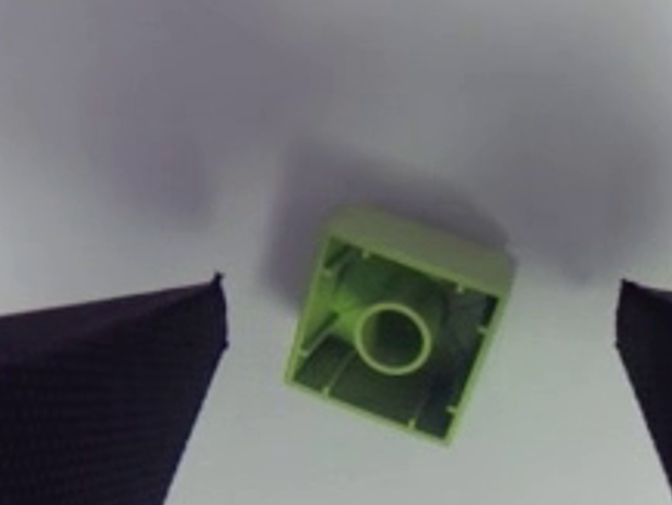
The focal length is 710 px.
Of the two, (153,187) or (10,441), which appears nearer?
(10,441)

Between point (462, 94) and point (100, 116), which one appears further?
point (100, 116)

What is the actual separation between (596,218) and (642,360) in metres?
0.033

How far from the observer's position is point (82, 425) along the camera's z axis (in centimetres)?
7.6

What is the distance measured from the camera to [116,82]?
0.479 feet

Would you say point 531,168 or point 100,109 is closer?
point 531,168

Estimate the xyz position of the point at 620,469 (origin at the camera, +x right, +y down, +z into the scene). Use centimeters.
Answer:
(5.7, 4.7, 13.4)

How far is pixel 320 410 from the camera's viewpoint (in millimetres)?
152

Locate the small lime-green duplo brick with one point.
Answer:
(394,326)

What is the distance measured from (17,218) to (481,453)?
0.405 feet

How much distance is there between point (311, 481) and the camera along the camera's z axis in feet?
0.522

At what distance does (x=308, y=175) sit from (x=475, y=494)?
3.05 inches

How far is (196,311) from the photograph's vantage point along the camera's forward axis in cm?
10.6

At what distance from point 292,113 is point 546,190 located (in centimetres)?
5.0

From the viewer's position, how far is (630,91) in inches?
4.44

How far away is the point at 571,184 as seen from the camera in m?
0.121

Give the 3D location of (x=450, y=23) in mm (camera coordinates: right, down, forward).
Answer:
(20, -41, 119)

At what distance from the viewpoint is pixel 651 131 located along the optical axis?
113 mm
